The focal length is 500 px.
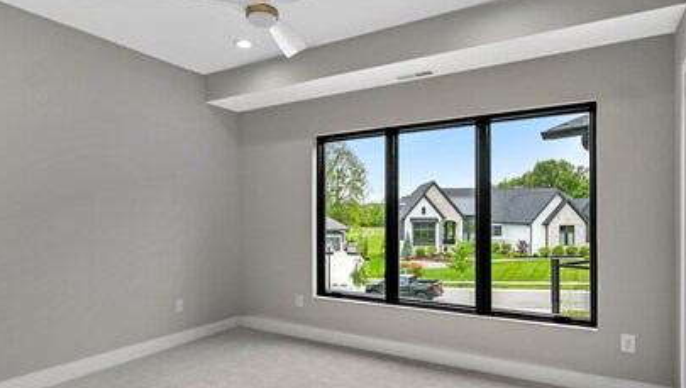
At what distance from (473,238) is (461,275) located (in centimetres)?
32

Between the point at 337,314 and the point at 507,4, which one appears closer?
the point at 507,4

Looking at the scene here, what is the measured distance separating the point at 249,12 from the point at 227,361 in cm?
272

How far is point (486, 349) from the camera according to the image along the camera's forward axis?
381 cm

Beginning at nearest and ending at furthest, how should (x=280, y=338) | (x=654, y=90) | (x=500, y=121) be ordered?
(x=654, y=90) < (x=500, y=121) < (x=280, y=338)

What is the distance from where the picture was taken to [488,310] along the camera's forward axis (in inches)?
154

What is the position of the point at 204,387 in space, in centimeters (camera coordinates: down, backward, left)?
(135, -340, 97)

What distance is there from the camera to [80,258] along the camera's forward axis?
365 centimetres

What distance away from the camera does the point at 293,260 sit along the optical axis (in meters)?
4.84

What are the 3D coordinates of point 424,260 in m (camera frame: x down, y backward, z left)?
(0.57, -4.32, -0.69)

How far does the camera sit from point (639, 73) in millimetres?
3324

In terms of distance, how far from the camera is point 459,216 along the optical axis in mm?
4129

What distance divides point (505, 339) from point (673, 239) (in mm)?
1284

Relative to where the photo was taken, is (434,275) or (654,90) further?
(434,275)

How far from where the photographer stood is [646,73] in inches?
130

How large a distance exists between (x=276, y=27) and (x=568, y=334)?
2.81 meters

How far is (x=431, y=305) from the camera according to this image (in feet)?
13.8

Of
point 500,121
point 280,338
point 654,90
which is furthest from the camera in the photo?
point 280,338

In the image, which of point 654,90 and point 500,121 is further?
point 500,121

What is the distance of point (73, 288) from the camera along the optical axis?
11.8 feet

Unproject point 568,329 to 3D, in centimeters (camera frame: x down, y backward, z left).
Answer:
(94, -352, -156)

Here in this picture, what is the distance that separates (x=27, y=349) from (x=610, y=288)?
397cm

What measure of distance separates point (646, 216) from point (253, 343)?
3.26 meters
